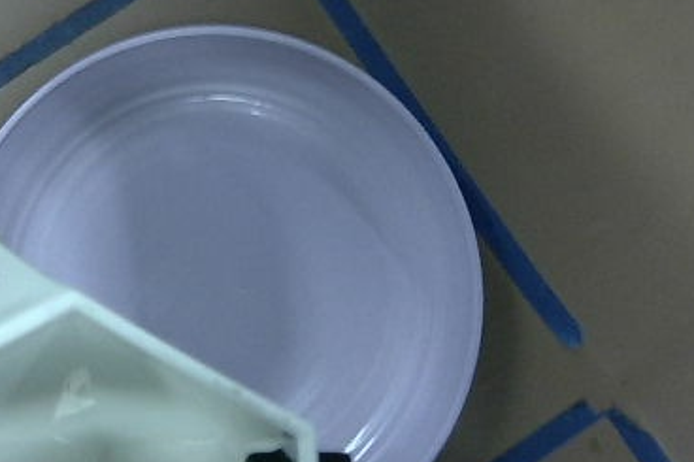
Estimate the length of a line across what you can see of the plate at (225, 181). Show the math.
Real size ≈ 18.7 cm
Opposite edges: (55, 79), (472, 368)
Size in the image = sqrt((472 - 55)^2 + (368 - 79)^2) = 507 px
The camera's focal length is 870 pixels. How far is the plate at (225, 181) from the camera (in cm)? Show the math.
Distance = focal length * real size / size in the image = 870 * 18.7 / 507 = 32.1 cm
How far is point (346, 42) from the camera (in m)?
0.351
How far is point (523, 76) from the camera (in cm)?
34.9
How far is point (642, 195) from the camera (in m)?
0.344
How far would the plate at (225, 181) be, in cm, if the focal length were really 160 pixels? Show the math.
Distance = focal length * real size / size in the image = 160 * 18.7 / 507 = 5.9 cm
